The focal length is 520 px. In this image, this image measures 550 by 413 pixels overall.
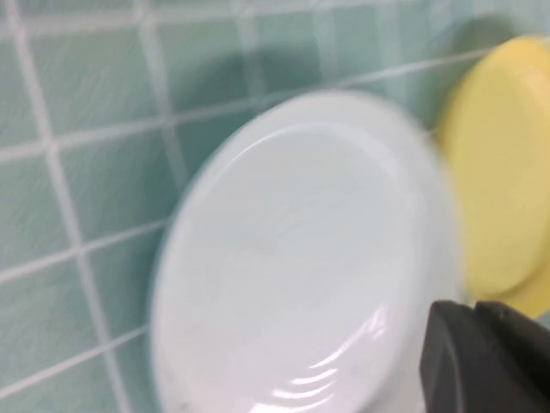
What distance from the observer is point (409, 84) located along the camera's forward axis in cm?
31.6

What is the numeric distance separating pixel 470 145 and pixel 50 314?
0.273m

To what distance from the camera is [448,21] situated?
13.30 inches

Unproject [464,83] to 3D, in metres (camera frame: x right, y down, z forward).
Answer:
(0.125, -0.083, 0.336)

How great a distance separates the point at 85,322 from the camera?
0.216m

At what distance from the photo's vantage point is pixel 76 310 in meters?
0.214

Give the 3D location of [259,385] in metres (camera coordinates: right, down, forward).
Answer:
(-0.005, 0.085, 0.256)

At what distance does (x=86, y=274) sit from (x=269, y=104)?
11.8 centimetres

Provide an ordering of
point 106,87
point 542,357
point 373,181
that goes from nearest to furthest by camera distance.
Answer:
point 542,357
point 106,87
point 373,181

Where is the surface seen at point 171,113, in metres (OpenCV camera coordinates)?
(-0.044, -0.045, 0.233)

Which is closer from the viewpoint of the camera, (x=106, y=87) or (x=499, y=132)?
(x=106, y=87)

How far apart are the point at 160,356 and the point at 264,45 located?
156mm

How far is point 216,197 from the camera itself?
0.242m

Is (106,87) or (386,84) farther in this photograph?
(386,84)

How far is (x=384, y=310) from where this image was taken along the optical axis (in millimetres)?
301

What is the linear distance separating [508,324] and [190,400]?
6.62 inches

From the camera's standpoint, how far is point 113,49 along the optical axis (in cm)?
21.5

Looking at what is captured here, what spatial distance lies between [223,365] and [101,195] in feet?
0.316

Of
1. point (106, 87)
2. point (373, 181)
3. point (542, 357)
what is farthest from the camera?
point (373, 181)

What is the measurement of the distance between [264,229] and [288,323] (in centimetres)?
5.1

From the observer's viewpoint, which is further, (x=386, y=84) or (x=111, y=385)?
(x=386, y=84)

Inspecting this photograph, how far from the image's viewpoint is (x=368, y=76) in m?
0.297

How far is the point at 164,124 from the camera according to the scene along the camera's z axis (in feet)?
0.759
